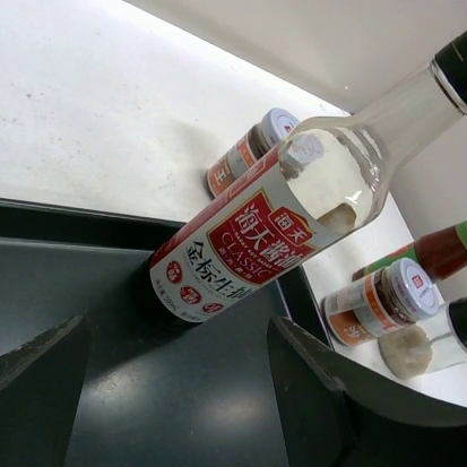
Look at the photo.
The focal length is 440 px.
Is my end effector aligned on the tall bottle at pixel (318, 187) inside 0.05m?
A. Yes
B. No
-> B
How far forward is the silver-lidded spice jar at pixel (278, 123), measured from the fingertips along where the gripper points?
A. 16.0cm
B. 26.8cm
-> B
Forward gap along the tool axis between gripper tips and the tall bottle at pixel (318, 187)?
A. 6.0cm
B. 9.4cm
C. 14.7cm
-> B
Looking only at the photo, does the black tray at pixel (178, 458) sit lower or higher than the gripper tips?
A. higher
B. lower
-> B
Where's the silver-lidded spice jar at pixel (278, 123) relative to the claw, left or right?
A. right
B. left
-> A
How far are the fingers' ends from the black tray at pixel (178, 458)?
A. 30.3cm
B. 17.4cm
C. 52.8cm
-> B
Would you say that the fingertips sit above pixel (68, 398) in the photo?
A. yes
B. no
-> A
